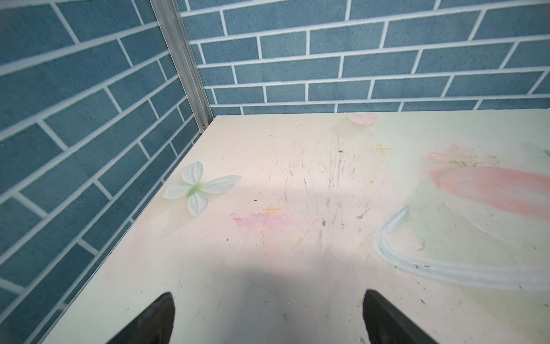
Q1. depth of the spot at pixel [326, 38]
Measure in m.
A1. Approximately 0.338 meters.

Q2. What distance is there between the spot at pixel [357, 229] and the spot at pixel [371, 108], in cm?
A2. Best guess: 29.6 centimeters.

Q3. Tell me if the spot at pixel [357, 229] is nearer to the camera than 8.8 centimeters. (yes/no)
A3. no

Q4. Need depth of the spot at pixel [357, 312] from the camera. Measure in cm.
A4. 16.1 centimeters or so.

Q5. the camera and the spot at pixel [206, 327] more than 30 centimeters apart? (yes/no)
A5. no

